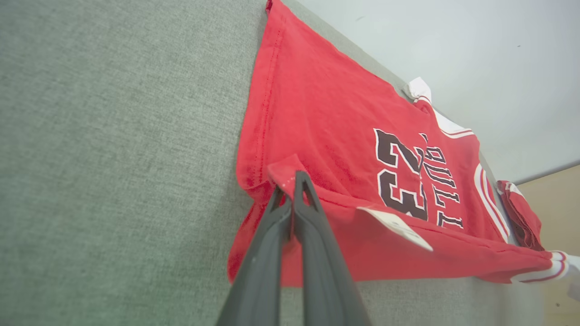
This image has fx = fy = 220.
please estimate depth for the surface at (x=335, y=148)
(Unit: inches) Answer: approx. 7.7 in
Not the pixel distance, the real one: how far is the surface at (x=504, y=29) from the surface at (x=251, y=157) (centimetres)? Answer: approx. 72.3 cm
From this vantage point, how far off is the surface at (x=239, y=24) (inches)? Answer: approx. 7.6 in
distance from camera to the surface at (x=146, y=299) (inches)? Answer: approx. 3.8 in
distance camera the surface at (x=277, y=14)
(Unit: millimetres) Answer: approx. 217 mm
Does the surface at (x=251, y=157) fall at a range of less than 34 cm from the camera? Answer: yes
